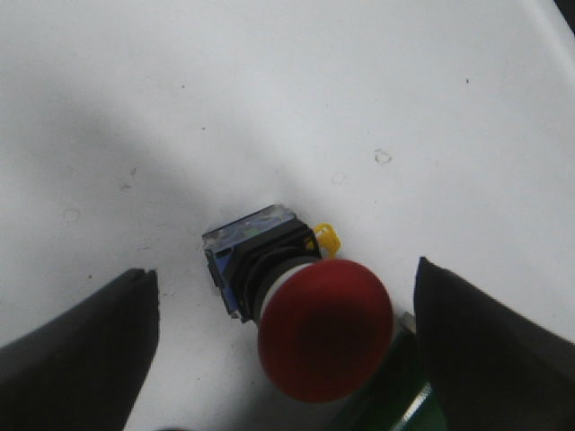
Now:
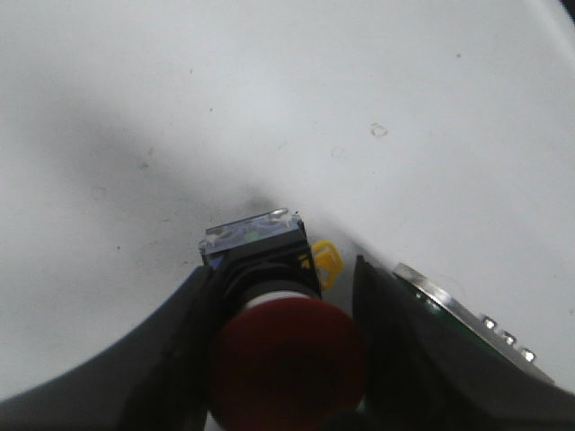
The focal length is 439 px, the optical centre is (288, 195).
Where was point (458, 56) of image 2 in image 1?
[467, 82]
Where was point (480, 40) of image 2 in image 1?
[490, 67]
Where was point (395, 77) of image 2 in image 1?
[402, 101]
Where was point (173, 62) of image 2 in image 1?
[164, 74]
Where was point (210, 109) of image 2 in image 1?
[203, 128]
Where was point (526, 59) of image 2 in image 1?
[536, 89]
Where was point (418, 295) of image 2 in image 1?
hidden
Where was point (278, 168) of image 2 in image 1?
[273, 193]
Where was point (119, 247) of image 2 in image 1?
[92, 276]
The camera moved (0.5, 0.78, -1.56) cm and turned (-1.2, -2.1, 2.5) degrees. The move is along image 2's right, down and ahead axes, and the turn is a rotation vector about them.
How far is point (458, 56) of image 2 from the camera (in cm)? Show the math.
In image 1: (467, 82)
Lens distortion: small
Corrected for the turn = (467, 82) rotated by (1.2, 2.1, -2.5) degrees = (482, 62)
Parallax in x = 482 − 458 = 24 px
Pixels from centre = 482 − 288 = 194 px
Depth = (focal length × move right − pixels from centre × move ahead) / parallax = (439 × 0.5 − 194 × (-1.56)) / 24 = (219.5 − (-302.64)) / 24 = 522.14 / 24 = 21.8 cm
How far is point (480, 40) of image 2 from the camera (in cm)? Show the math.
In image 1: (490, 67)
Lens distortion: small
Corrected for the turn = (490, 67) rotated by (1.2, 2.1, -2.5) degrees = (505, 45)
Parallax in x = 505 − 480 = 25 px
Pixels from centre = 505 − 288 = 217 px
Depth = (focal length × move right − pixels from centre × move ahead) / parallax = (439 × 0.5 − 217 × (-1.56)) / 25 = (219.5 − (-338.52)) / 25 = 558.02 / 25 = 22.3 cm
